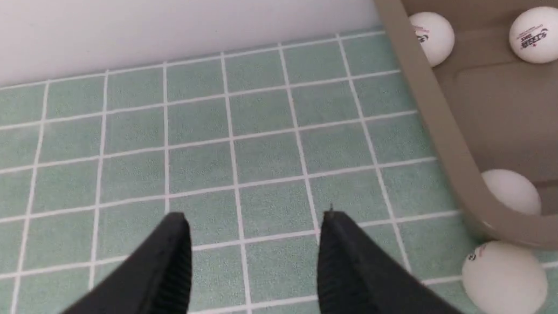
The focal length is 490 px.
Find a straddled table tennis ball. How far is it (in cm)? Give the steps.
Pixel: (541, 32)
Edges: (542, 6), (542, 62)
Size in the image = 62 - 6 = 56 px
Actual size ~ 4.0 cm
Distance from the camera = focal length * actual size / size in the image = 490 * 4.0 / 56 = 35.0 cm
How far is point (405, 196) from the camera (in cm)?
31.6
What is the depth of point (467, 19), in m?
0.385
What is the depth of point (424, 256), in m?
0.294
